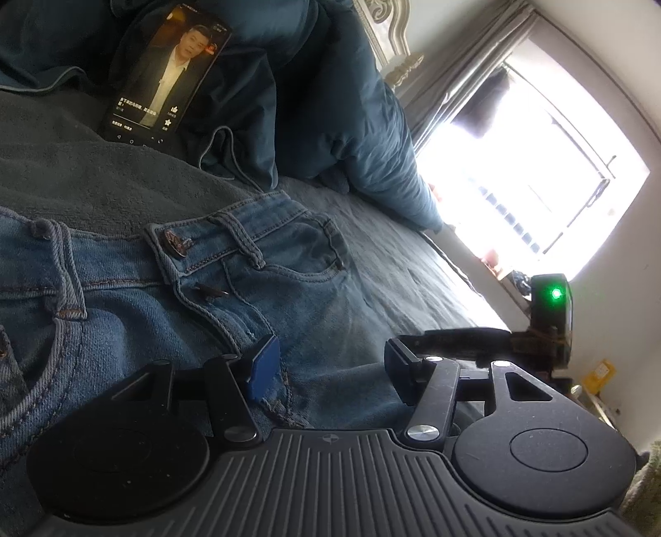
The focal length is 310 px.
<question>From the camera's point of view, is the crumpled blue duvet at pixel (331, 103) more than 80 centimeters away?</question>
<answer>No.</answer>
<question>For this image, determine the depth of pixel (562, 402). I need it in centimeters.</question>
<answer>Approx. 6.3 centimeters.</answer>
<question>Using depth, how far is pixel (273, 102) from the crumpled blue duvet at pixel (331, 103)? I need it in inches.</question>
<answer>Approx. 4.7 inches.</answer>
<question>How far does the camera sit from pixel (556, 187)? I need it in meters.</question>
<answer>Approx. 2.133 meters.</answer>
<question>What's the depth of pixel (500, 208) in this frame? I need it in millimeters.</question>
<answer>Approx. 2414 millimeters.</answer>
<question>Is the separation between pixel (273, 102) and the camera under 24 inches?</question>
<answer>Yes.</answer>
